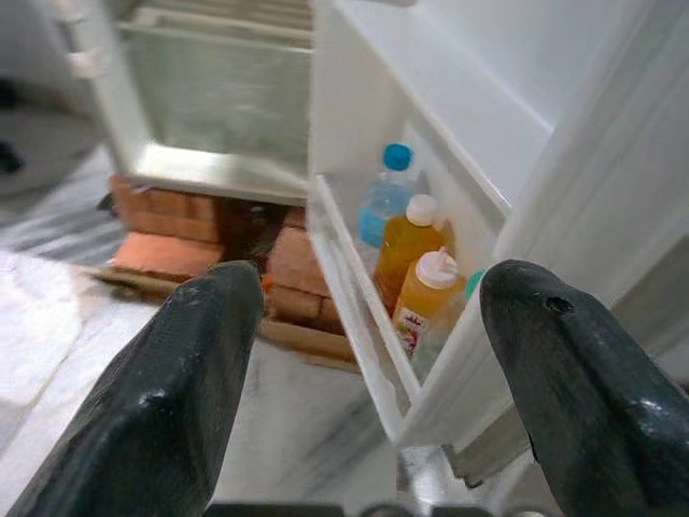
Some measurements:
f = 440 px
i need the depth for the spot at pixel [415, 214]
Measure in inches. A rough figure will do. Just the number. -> 17
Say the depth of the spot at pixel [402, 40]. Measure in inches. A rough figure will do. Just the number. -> 14
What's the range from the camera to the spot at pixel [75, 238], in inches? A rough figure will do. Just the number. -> 38
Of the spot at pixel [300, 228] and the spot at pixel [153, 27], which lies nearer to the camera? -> spot at pixel [153, 27]
